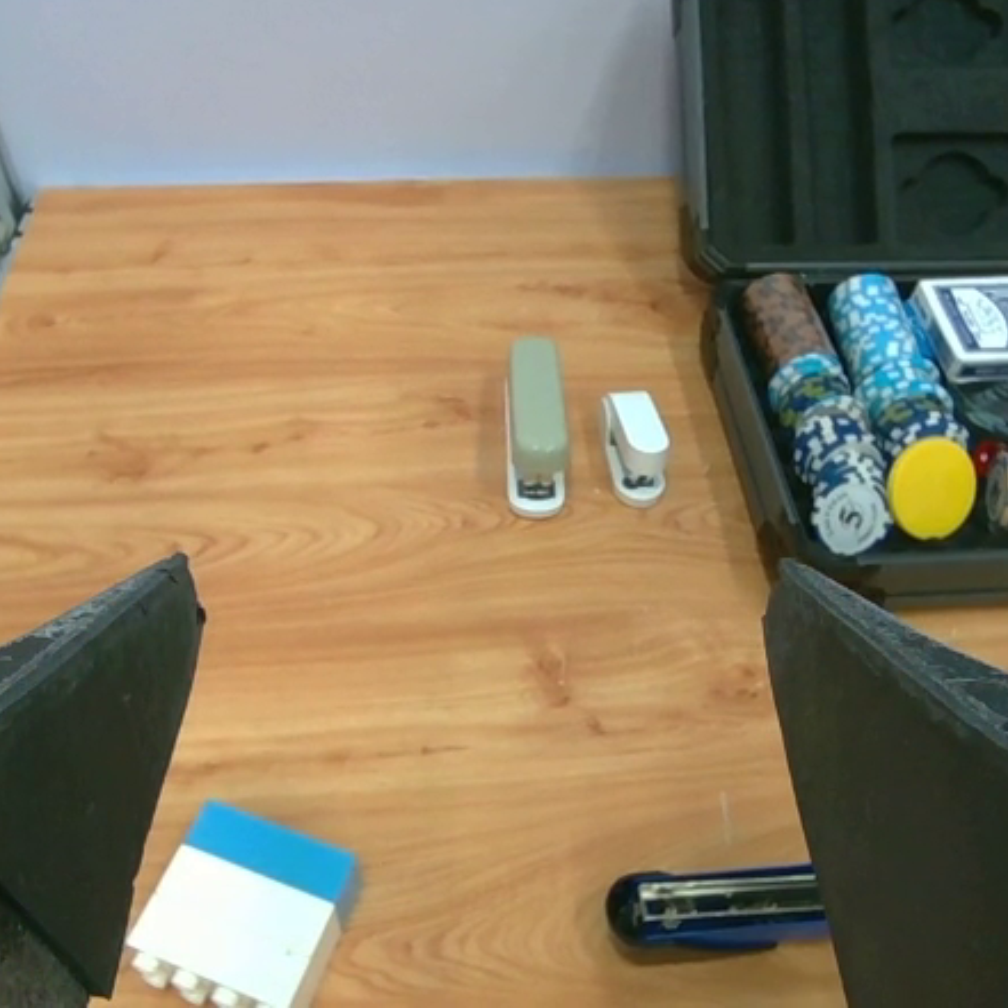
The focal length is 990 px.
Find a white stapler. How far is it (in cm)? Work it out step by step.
Pixel: (634, 444)
Endpoints: (636, 392), (636, 506)
Span in the image = 506 - 392 = 114 px
Physical span ≈ 6.1 cm
Depth = focal length × physical span / span in the image = 990 × 6.1 / 114 = 53.0 cm
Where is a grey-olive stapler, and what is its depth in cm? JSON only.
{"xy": [538, 426], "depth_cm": 49.6}
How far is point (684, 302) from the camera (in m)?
0.641
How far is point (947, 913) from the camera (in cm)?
9.2
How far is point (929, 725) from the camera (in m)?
0.096
